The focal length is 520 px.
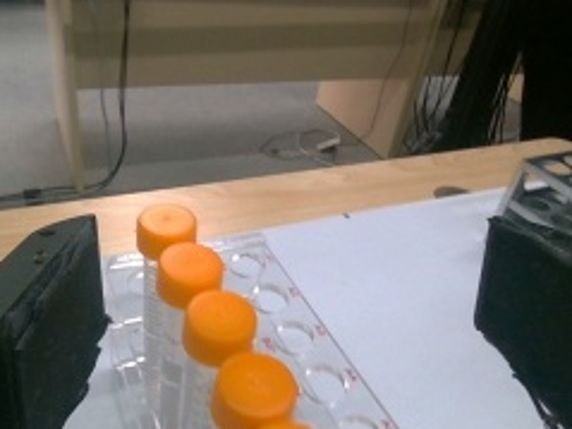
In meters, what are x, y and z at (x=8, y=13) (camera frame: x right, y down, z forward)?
(-1.682, -1.221, 3.043)

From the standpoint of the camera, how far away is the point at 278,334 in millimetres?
214

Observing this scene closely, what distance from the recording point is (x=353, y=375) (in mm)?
200

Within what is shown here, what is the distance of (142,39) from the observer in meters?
1.406

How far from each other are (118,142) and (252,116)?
63.9cm

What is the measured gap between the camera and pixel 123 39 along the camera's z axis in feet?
4.541

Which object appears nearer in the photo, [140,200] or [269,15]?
[140,200]

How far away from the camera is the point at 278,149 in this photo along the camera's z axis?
2023mm

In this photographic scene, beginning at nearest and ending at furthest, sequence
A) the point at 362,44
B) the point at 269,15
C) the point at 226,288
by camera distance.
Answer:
1. the point at 226,288
2. the point at 269,15
3. the point at 362,44

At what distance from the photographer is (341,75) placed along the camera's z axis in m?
1.730

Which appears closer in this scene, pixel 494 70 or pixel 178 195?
pixel 178 195

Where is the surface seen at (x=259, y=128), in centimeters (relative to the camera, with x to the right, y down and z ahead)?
(-11.3, -35.2, 215.2)

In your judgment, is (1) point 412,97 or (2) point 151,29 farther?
(1) point 412,97

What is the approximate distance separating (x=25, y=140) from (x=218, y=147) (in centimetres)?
70.9

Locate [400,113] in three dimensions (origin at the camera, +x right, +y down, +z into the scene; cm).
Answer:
(39.6, -35.0, 188.5)

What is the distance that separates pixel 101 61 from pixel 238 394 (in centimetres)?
143.5

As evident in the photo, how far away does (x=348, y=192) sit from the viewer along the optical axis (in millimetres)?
498

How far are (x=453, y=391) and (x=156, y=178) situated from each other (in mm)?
1536

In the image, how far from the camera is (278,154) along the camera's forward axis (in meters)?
1.984

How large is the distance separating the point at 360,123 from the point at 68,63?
1147 mm

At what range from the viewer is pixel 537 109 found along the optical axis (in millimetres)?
1476

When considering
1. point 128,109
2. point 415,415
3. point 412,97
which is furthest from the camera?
point 128,109

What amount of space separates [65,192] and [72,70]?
1.304 feet
